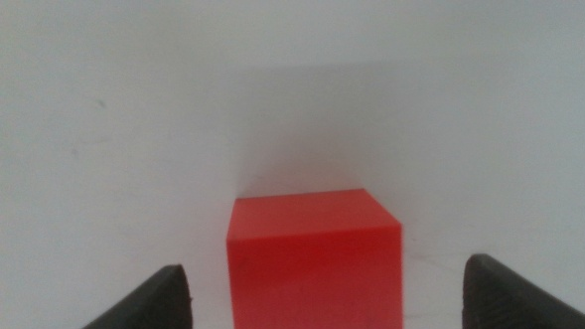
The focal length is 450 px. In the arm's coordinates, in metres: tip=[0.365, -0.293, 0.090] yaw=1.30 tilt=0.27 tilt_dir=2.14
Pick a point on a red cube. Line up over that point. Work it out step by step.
Red cube: at (314, 270)
Going straight down, the gripper lands at: (322, 275)
Offset right in the image ~ -0.003 m
Offset up in the image ~ 0.002 m
Image right, in the arm's axes = (cos(yaw), sin(yaw)) = (cos(1.30), sin(1.30)) = (0.267, 0.964)
Image up, in the arm's axes = (-sin(yaw), cos(yaw)) = (-0.964, 0.267)
Move = offset right * image right + offset up * image up = -0.003 * (0.267, 0.964) + 0.002 * (-0.964, 0.267) = (-0.003, -0.002) m
New position = tip + move = (0.365, -0.293) + (-0.003, -0.002) = (0.362, -0.295) m
Length of the move = sqrt((-0.003)**2 + (-0.002)**2) = 0.004 m
Lined up to begin with (within 0.02 m)? 0.004 < 0.02, so yes
